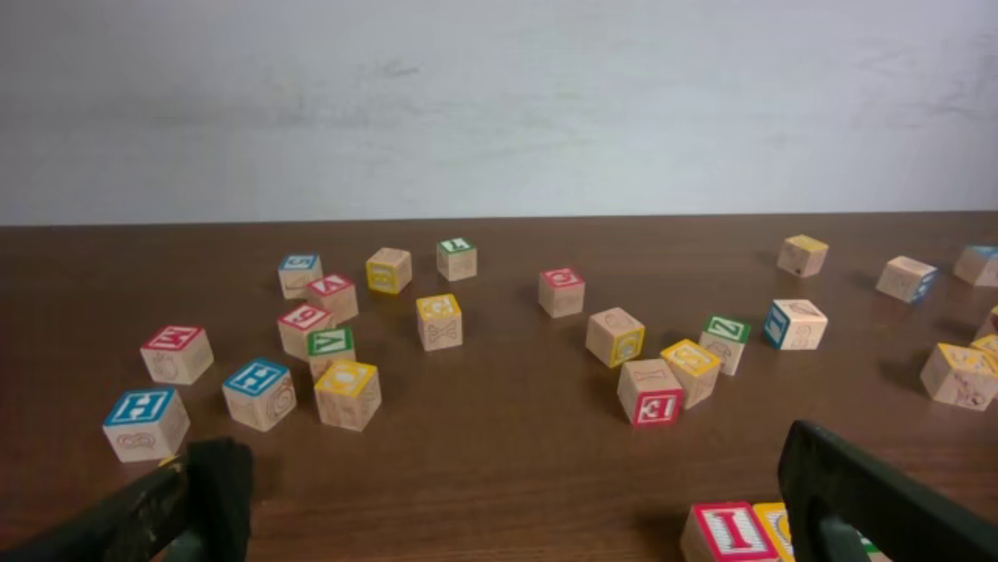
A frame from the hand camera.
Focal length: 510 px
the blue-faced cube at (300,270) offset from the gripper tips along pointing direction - 337 mm
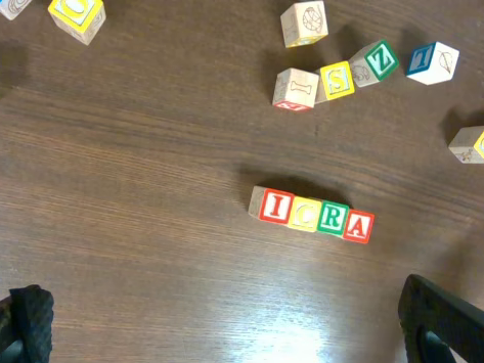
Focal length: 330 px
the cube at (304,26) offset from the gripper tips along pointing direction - 260 mm
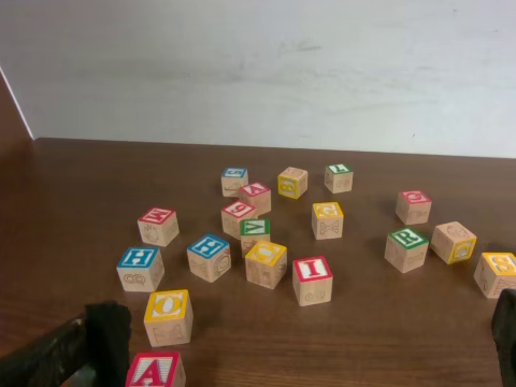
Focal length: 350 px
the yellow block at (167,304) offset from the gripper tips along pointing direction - 139 mm
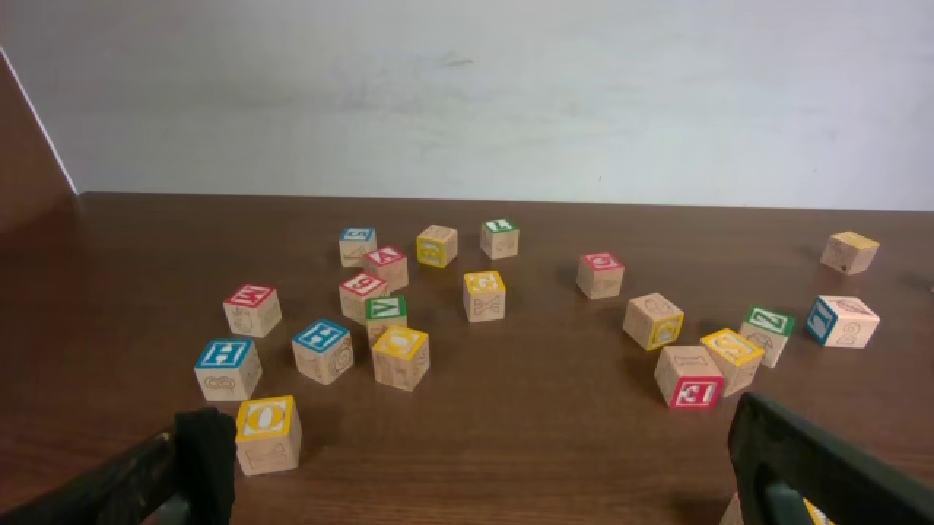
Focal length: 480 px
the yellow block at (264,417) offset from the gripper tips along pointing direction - 134 mm
